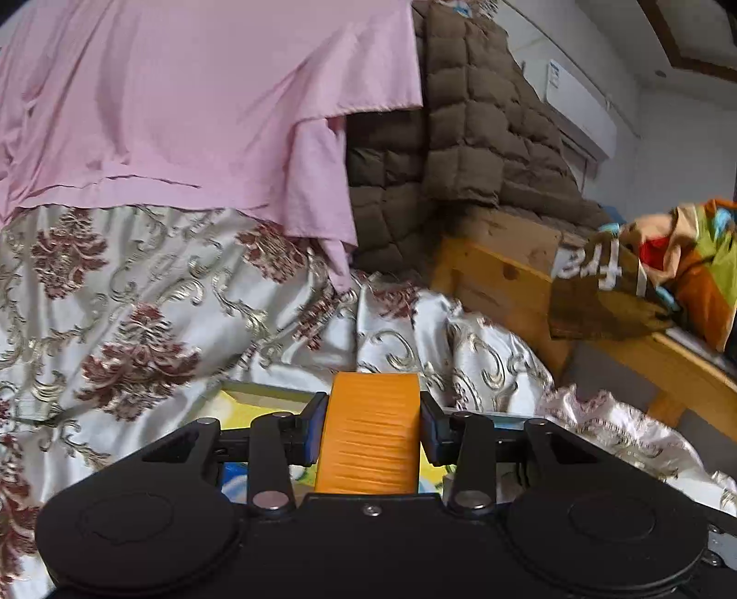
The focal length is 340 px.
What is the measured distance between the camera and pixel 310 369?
46.2cm

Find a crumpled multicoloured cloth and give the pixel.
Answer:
(682, 258)

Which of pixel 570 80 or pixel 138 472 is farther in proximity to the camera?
pixel 570 80

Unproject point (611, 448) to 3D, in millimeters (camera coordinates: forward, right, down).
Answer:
(271, 244, 133)

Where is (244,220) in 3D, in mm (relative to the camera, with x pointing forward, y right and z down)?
(551, -221, -168)

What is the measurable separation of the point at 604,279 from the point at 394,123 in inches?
18.74

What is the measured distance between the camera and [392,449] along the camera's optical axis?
118 mm

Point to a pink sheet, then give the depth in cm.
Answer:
(184, 102), 62.6 cm

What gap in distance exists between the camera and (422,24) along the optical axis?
1.719 ft

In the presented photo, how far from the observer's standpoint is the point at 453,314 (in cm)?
47.6

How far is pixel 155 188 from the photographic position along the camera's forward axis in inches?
20.24

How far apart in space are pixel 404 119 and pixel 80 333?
2.144 ft

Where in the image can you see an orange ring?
[369,438]

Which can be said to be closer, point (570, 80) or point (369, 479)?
point (369, 479)

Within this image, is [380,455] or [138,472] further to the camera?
[380,455]

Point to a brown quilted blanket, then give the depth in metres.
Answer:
(470, 138), 0.500 metres

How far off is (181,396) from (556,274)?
1.743 ft

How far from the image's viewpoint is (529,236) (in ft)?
1.674

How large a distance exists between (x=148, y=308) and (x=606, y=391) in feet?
2.011

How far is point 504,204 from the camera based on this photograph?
60.5cm

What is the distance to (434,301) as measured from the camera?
0.518 meters
